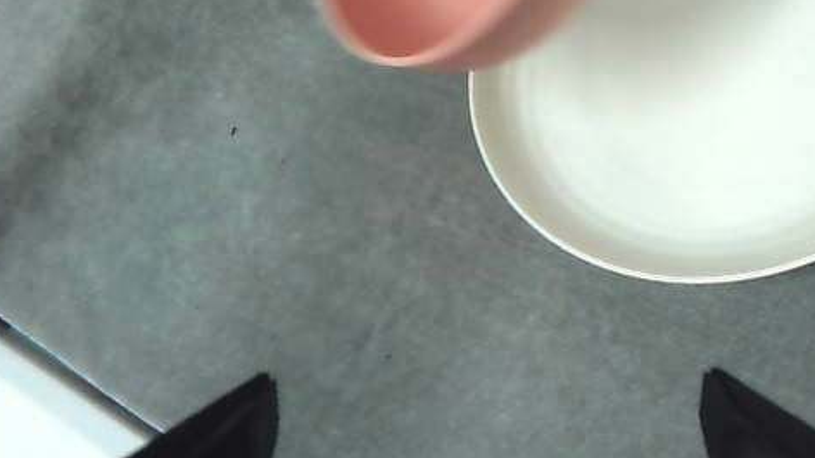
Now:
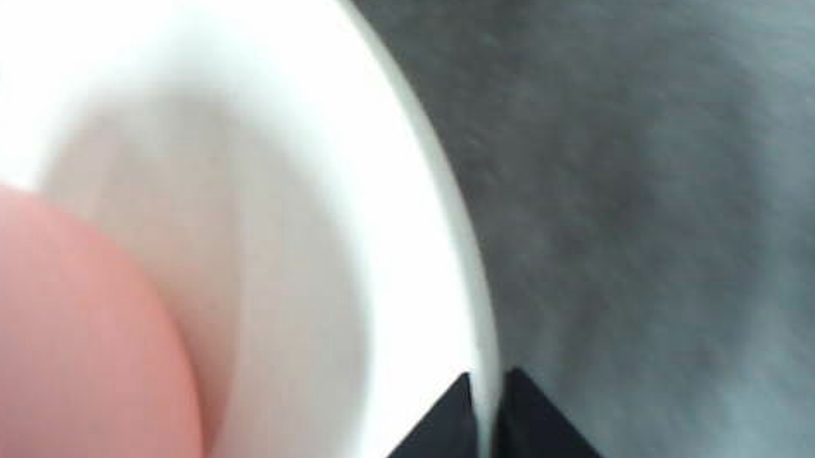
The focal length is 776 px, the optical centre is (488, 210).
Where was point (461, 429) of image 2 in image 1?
on the gripper
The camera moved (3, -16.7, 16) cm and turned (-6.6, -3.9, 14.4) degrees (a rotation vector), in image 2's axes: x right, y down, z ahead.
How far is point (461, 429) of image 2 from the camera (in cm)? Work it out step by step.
In image 1: it moves with the camera, so can't triangulate
Estimated depth ~ 10.1 cm
